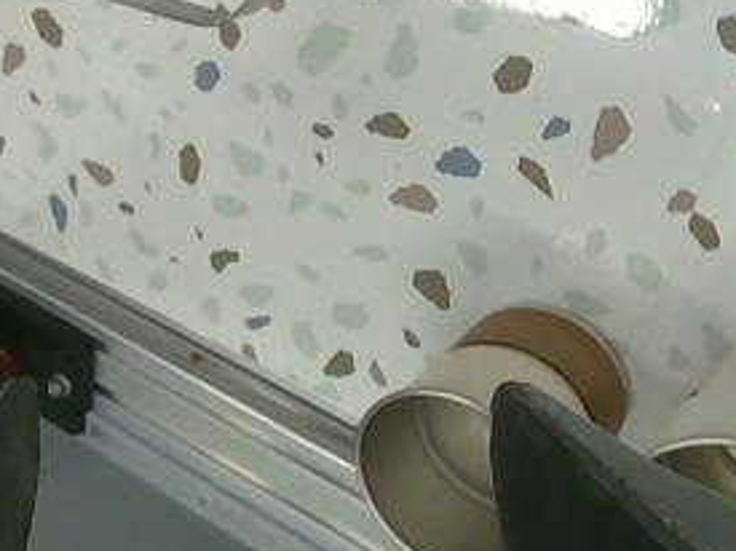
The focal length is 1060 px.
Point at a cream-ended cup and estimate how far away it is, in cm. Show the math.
Pixel: (426, 480)
Edges: (401, 544), (569, 316)
Size in the image = √((569 − 401)² + (544 − 316)²) = 283 px
Physical size ≈ 10.4 cm
Depth = focal length × physical size ÷ size in the image = 1060 × 10.4 ÷ 283 = 39.0 cm
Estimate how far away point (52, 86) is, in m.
0.52
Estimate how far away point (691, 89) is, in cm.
33.9
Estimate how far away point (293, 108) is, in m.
0.43
